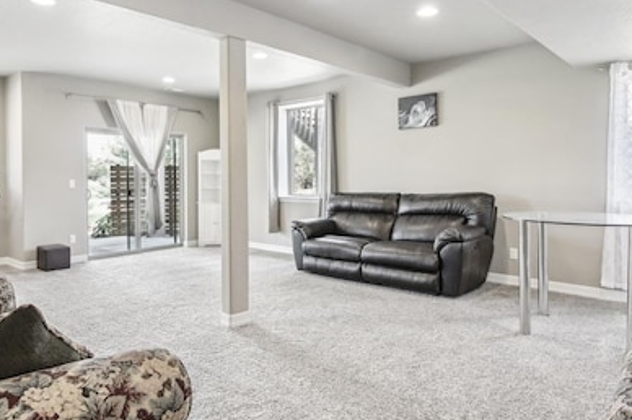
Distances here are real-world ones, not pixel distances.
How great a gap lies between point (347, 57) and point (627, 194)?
2.89 m

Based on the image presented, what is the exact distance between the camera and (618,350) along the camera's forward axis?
3391 mm

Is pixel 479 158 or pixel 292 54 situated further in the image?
pixel 479 158

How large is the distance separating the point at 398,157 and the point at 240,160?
9.65 feet

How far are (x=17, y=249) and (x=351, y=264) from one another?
4.35 meters

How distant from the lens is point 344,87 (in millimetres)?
6620

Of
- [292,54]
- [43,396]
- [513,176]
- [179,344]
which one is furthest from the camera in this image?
[513,176]

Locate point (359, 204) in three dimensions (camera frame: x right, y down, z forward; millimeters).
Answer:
(515, -85, 6081)

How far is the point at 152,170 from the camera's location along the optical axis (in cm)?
743

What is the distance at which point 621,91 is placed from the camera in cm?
462

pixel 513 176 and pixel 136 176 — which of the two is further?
pixel 136 176

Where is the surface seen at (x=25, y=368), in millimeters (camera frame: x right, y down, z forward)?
(-667, 362, 1078)

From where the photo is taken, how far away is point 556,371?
3.01 meters

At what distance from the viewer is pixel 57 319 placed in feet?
12.7

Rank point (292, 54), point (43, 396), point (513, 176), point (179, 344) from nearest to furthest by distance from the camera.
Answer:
point (43, 396), point (179, 344), point (292, 54), point (513, 176)

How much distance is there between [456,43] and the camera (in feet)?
16.6

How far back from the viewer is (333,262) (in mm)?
5436

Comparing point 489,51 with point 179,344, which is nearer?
point 179,344

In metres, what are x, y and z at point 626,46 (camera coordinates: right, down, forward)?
(2.50, -1.34, 4.07)

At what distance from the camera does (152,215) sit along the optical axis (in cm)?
788

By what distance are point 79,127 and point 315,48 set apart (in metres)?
3.88

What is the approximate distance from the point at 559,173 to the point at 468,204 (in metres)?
0.91

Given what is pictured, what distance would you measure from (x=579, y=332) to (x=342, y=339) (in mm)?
1744
